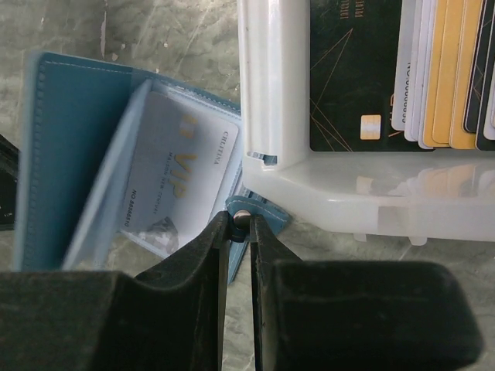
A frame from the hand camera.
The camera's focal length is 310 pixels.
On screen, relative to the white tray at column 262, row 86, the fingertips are lower.
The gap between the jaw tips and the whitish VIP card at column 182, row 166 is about 0.05 meters.
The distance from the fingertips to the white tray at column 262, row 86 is 0.06 meters.
